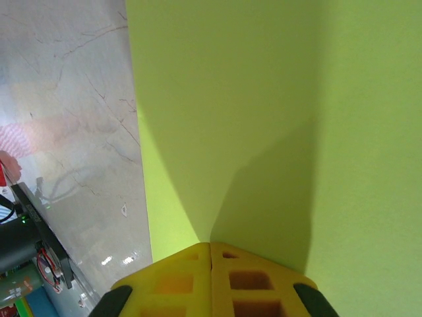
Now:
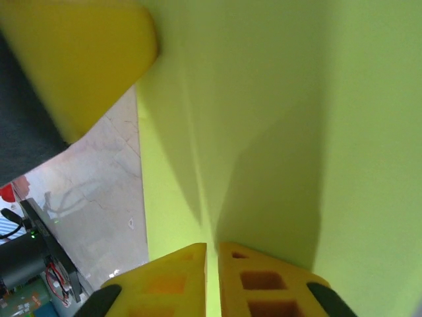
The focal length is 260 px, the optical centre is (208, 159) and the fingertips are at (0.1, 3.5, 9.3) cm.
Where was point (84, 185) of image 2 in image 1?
[75, 169]
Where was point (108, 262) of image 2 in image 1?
[100, 249]
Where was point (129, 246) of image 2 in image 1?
[122, 234]
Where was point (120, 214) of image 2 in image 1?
[113, 200]
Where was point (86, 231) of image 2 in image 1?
[78, 217]
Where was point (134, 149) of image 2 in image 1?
[129, 131]
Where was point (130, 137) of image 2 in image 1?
[124, 117]
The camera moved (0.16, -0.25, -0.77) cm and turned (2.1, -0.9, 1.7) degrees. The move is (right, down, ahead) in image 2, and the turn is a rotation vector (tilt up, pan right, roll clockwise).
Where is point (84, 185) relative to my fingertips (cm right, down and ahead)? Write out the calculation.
In image 1: (75, 169)
Lens distortion: small
With the camera's turn undone = (75, 169) rotated by (-2.1, 0.9, -1.7) degrees = (80, 182)
Parallax in x = 80 - 84 = -4 px, too small to triangulate
Depth: about 18.3 cm
Right of the camera = (x - centre x) * depth / focal length = (84 - 208) * 18.3 / 260 = -8.7 cm
Down from the camera = (y - centre y) * depth / focal length = (185 - 159) * 18.3 / 260 = 1.8 cm
From the fingertips = (right, down, depth) - fingertips = (-8.7, 1.8, 18.3) - (0.1, 3.5, 9.3) = (-8.8, -1.7, 9.0) cm
Between the fingers? no
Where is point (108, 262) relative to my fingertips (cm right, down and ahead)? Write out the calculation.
In image 1: (100, 249)
Lens distortion: small
With the camera's turn undone = (100, 249) rotated by (-2.1, 0.9, -1.7) degrees = (106, 262)
Parallax in x = 106 - 108 = -2 px, too small to triangulate
Depth: about 20.7 cm
Right of the camera = (x - centre x) * depth / focal length = (108 - 208) * 20.7 / 260 = -8.0 cm
Down from the camera = (y - centre y) * depth / focal length = (262 - 159) * 20.7 / 260 = 8.2 cm
From the fingertips = (right, down, depth) - fingertips = (-8.0, 8.2, 20.7) - (0.1, 3.5, 9.3) = (-8.1, 4.7, 11.4) cm
Between the fingers? no
